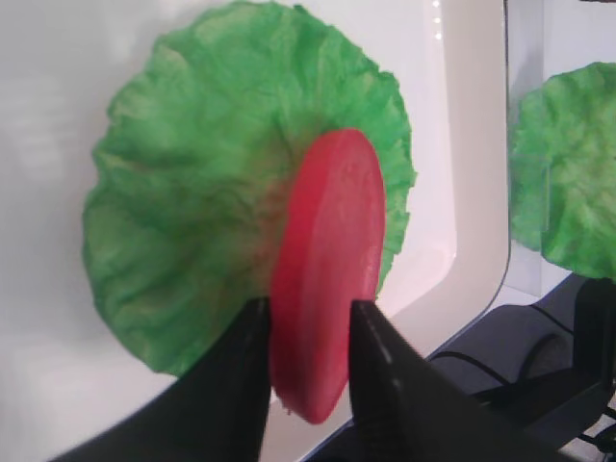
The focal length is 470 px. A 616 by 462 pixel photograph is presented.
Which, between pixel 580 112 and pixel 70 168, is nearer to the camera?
pixel 70 168

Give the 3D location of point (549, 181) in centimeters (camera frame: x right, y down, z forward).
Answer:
(13.4, -1.6, 26.6)

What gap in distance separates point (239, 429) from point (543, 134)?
9.62 inches

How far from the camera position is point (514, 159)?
0.26m

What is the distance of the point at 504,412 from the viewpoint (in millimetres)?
435

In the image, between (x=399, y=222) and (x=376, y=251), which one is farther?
(x=399, y=222)

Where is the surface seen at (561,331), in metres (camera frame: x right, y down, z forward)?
(0.239, 0.116, 0.451)

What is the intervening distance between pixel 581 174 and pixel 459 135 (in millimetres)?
82

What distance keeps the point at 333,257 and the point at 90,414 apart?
96 millimetres

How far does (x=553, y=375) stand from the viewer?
1.496 feet

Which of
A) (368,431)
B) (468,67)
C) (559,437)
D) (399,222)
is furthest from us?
(559,437)

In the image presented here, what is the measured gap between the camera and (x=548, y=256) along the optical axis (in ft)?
0.98

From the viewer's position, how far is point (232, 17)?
119mm

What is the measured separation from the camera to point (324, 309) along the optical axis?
0.388ft

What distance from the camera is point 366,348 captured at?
9.6 cm

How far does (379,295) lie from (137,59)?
0.519 feet

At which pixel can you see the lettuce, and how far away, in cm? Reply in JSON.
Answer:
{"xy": [193, 192], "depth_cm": 12.8}

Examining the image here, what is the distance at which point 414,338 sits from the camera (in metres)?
0.23
